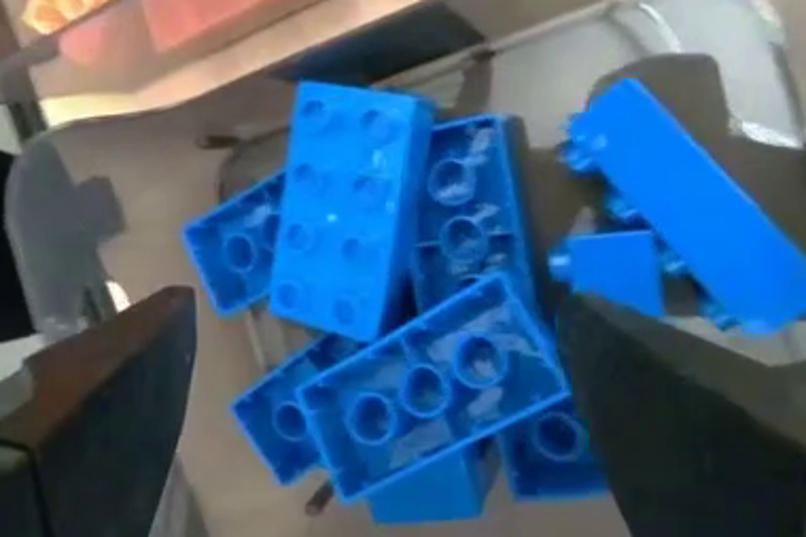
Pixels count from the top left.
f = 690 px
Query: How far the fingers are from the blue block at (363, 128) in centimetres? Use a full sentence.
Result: The distance separating the blue block at (363, 128) from the fingertips is 7.3 centimetres.
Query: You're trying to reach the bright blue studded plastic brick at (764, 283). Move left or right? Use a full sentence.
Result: Horizontally, the bright blue studded plastic brick at (764, 283) is offset from the gripper to the right.
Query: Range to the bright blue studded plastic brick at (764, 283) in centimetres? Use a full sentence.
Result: The bright blue studded plastic brick at (764, 283) appears at a camera distance of 15.3 centimetres.
